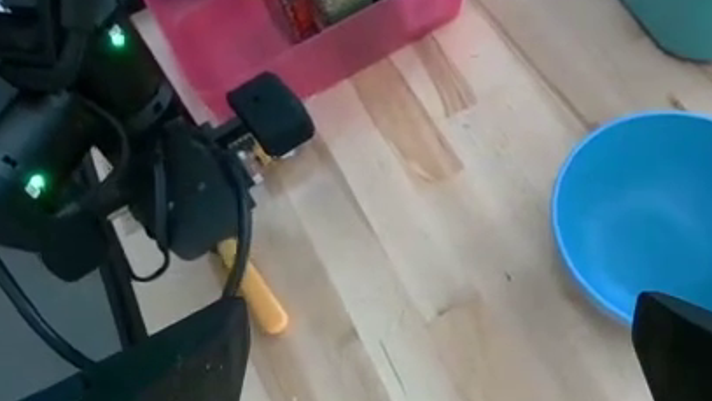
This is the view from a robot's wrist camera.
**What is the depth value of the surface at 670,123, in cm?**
Around 36 cm

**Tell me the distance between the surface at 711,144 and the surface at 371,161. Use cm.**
Around 25 cm

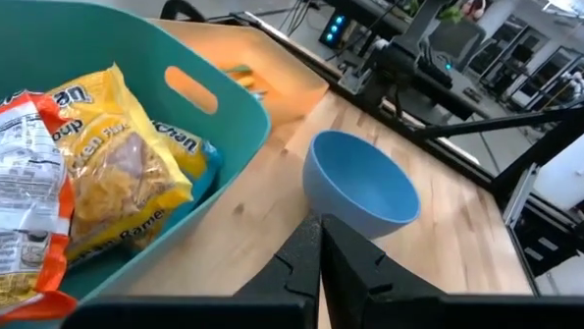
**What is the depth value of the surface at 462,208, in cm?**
Around 60 cm

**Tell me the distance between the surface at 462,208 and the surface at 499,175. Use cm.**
Around 21 cm

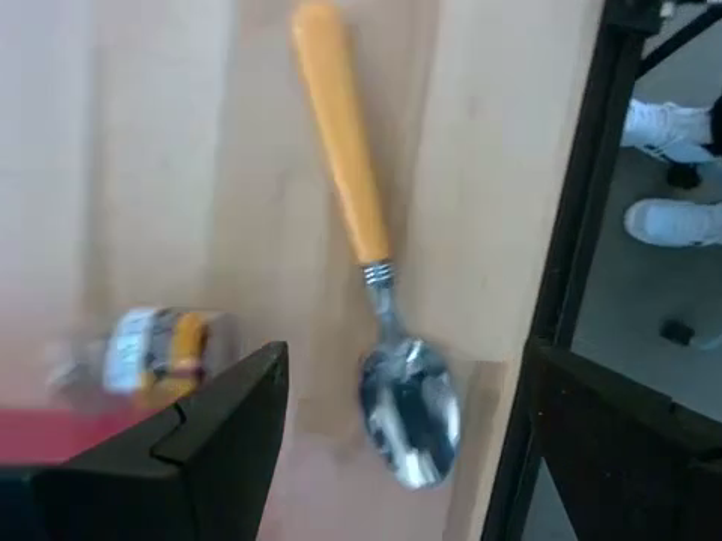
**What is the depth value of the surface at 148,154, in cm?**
Around 18 cm

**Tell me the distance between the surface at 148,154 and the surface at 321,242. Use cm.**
Around 7 cm

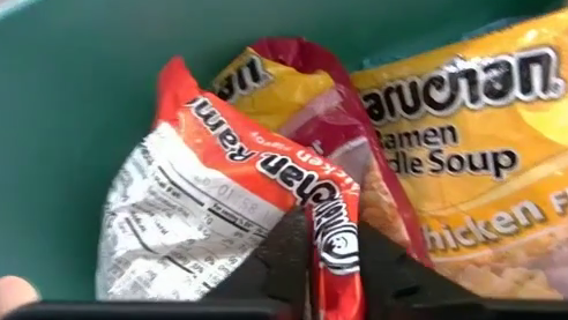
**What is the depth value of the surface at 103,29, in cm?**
Around 11 cm

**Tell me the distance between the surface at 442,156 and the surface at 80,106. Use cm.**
Around 13 cm

